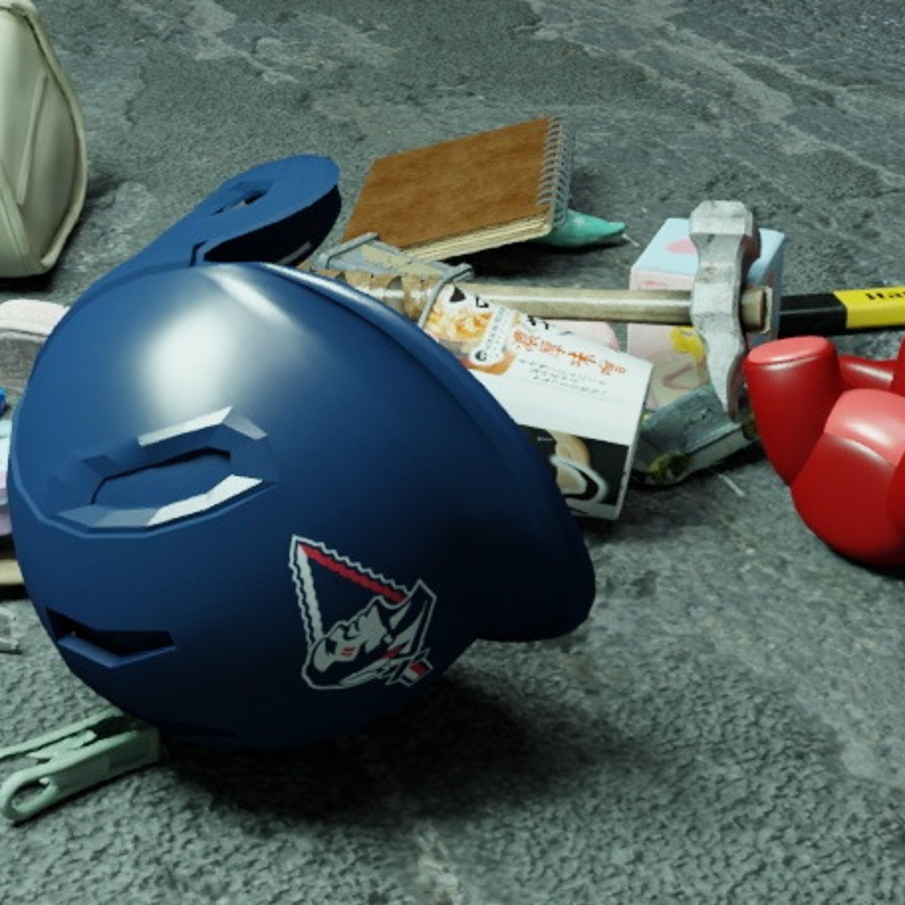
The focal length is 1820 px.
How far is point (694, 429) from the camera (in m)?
1.032
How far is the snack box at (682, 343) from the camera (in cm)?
112.6
